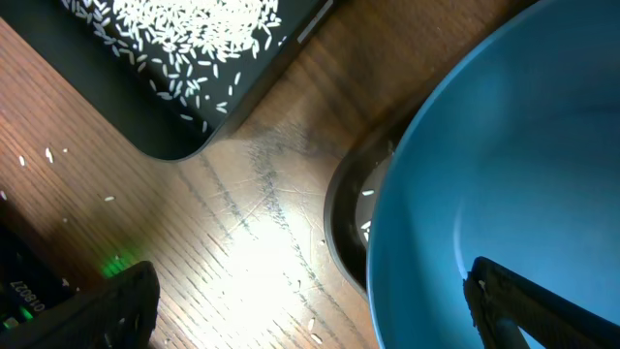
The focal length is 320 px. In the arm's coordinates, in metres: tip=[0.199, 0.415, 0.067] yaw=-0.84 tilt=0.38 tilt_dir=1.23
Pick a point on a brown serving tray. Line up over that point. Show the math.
Brown serving tray: pixel (345, 223)
Going straight down, the gripper lands at: (331, 231)
Error right in the image ≈ 0.006 m
Error up in the image ≈ 0.002 m
Image right, in the arm's axes = (cos(yaw), sin(yaw)) = (cos(-0.84), sin(-0.84)) = (0.667, -0.745)
Image up, in the arm's axes = (-sin(yaw), cos(yaw)) = (0.745, 0.667)
Move = error right × image right + error up × image up = 0.006 × (0.667, -0.745) + 0.002 × (0.745, 0.667) = (0.005, -0.003) m
Goal = tip + move = (0.199, 0.415) + (0.005, -0.003) = (0.204, 0.412) m
Length of the move = √(0.005² + (-0.003)²) = 0.006 m
Lined up already (within 0.02 m)? 0.006 < 0.02, so yes
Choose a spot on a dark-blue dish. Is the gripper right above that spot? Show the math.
Dark-blue dish: pixel (504, 145)
Going straight down, the gripper lands at: (331, 231)
Error right in the image ≈ 0.078 m
Error up in the image ≈ 0.043 m
Image right, in the arm's axes = (cos(yaw), sin(yaw)) = (cos(-0.84), sin(-0.84)) = (0.667, -0.745)
Image up, in the arm's axes = (-sin(yaw), cos(yaw)) = (0.745, 0.667)
Move = error right × image right + error up × image up = 0.078 × (0.667, -0.745) + 0.043 × (0.745, 0.667) = (0.084, -0.029) m
Goal = tip + move = (0.199, 0.415) + (0.084, -0.029) = (0.283, 0.386) m
Length of the move = √(0.084² + (-0.029)²) = 0.089 m
Lined up (within 0.02 m)? 0.089 ≥ 0.02, so no
